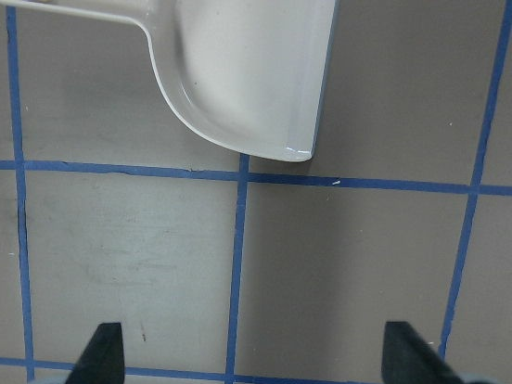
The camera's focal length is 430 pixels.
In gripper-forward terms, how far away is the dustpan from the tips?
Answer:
30.2 cm
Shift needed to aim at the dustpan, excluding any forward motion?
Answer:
0.3 cm to the left; 13.4 cm up
